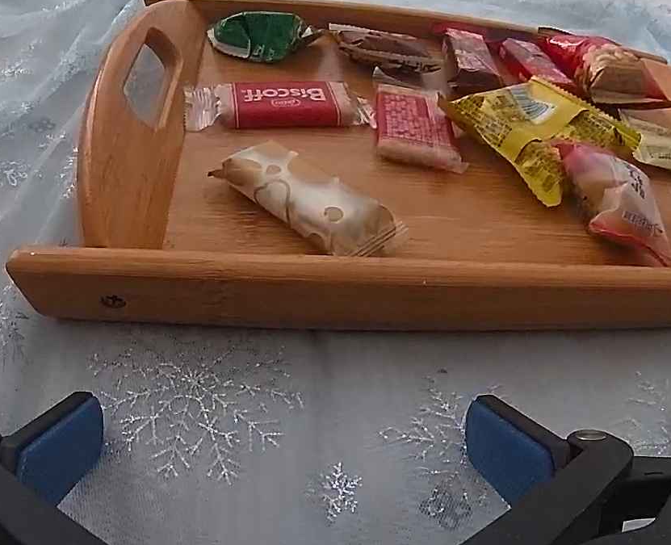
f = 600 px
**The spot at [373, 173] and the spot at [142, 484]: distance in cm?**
15.4cm

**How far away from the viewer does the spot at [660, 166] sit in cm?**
27.9cm

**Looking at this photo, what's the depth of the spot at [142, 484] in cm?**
14.0cm

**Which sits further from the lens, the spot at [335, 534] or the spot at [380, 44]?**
The spot at [380, 44]

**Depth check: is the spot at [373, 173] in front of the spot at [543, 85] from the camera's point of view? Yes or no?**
Yes

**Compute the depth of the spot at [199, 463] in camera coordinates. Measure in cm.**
14.7cm

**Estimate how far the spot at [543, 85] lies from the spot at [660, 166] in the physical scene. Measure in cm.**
7.5cm

